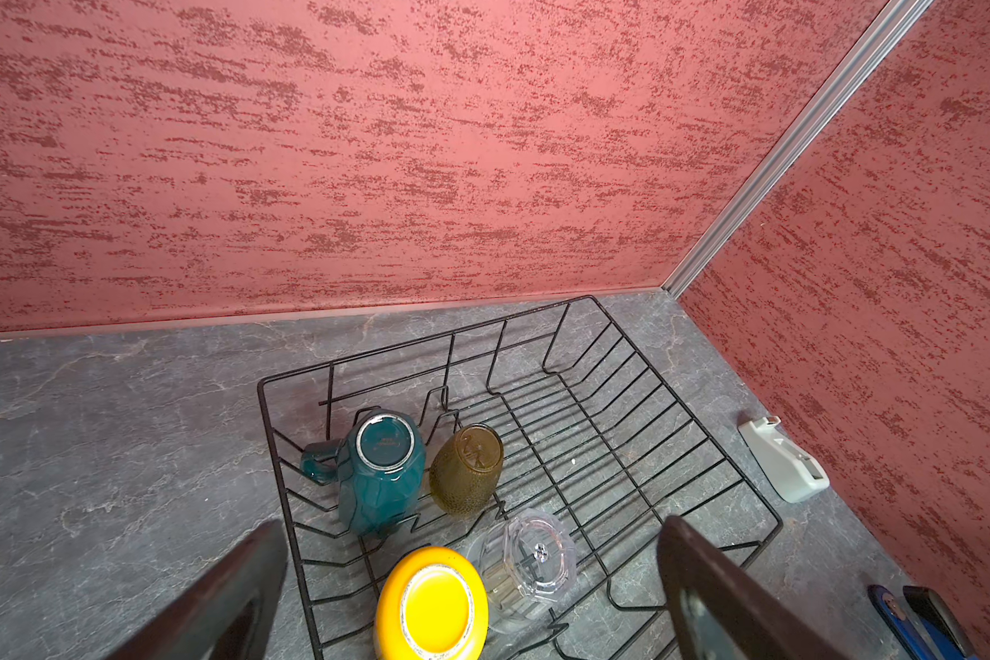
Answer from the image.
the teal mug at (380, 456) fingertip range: 22.5 cm
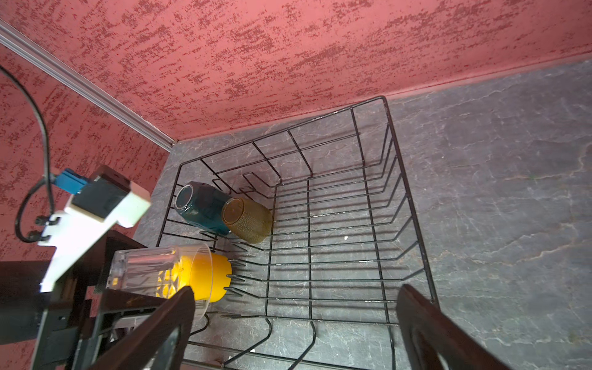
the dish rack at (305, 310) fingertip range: 29.4 cm
